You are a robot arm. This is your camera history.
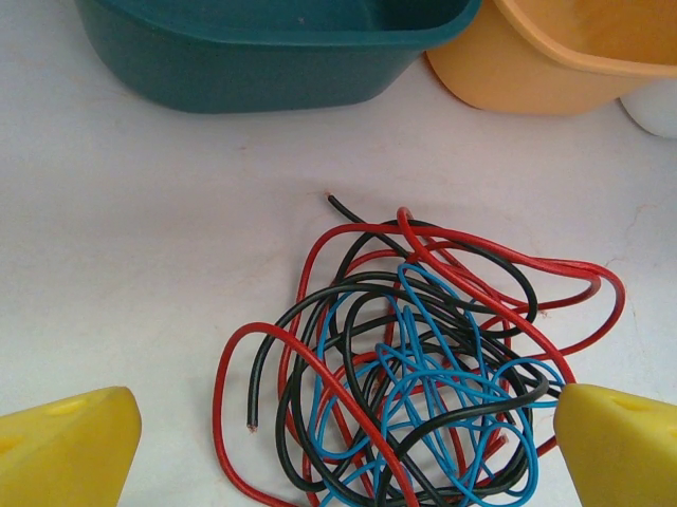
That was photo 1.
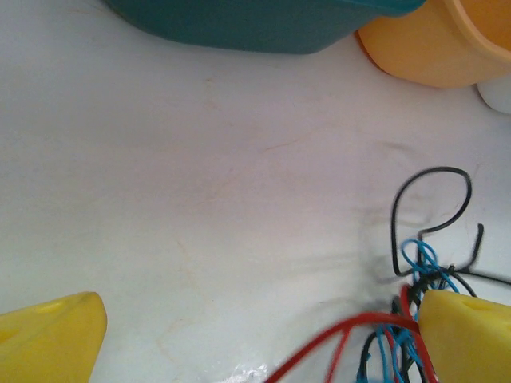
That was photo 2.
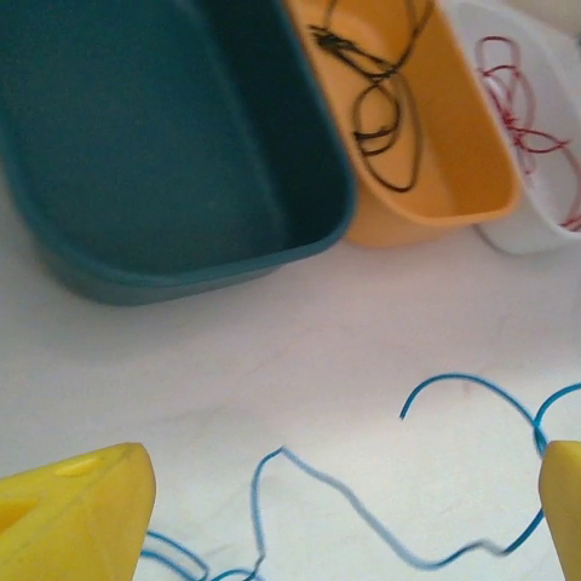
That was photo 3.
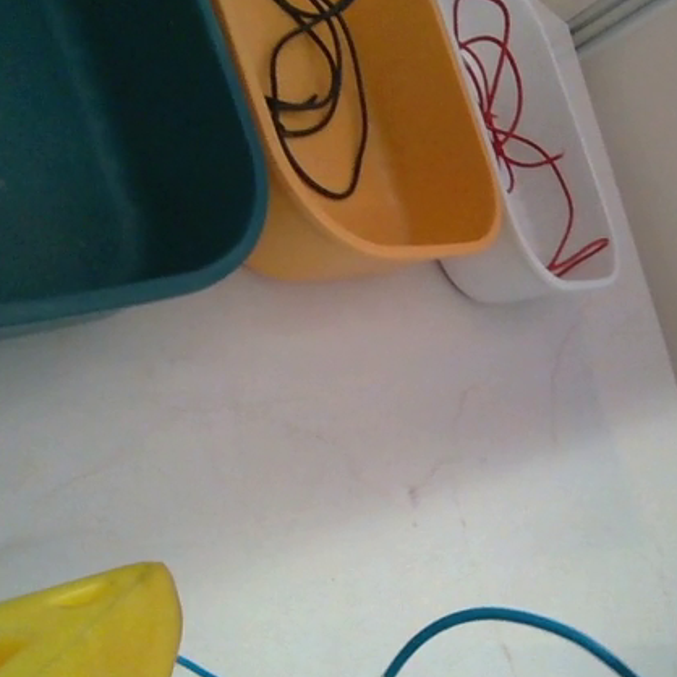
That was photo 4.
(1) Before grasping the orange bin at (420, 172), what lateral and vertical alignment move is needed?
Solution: left by 0.4cm / up by 0.9cm
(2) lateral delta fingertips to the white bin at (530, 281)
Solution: right by 6.1cm
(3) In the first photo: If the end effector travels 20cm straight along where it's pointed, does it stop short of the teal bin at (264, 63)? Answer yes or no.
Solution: no
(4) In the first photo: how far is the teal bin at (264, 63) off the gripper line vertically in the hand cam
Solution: up by 6.9cm
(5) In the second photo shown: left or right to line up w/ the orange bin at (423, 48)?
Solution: right
